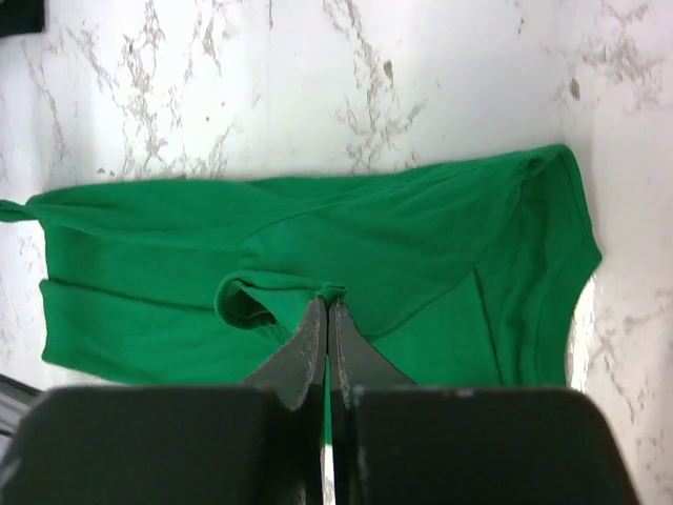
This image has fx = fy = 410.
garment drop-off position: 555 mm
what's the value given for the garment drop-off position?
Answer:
555 mm
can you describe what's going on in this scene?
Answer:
a gripper with dark jaws is over a green garment, with its tips at a bunched-up bit of the fabric. the garment is partly folded and lies on a pale marbled surface. small parts of other dark objects show at the left edge.
Compute the norm of the vector from the surface at (287, 91) to the green t-shirt at (400, 233). Use cm. Number only.
Answer:
16.3
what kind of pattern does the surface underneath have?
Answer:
grey-brown marble-like veins and specks
18 centimetres — is the surface at (190, 336) closer than that to the camera? Yes or no?
Answer:
No.
Find out if the green t-shirt at (400, 233) is farther than 40 centimetres from the camera
Yes or no?
Answer:
No.
Report the depth value at the surface at (268, 76). Use cm. Number only.
Answer:
36.2
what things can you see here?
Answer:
a piece of green clothing, a light marbled surface, the dark gripper jaws, and bits of dark objects at the left edge.
